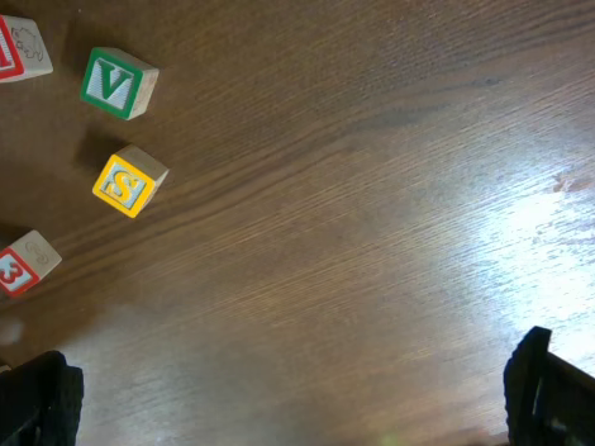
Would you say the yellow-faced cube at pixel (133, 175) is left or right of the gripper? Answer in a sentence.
The yellow-faced cube at pixel (133, 175) lies to the gripper's left.
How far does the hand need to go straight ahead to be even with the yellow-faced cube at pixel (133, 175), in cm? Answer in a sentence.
The approach-axis offset between the TCP and the yellow-faced cube at pixel (133, 175) is 16.6 centimetres.
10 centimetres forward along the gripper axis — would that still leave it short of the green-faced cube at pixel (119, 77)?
Yes
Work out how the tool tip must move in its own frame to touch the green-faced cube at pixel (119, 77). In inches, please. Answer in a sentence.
It's 3.4 inches to the left, 2.1 inches up and 6.6 inches forward in the gripper's frame.
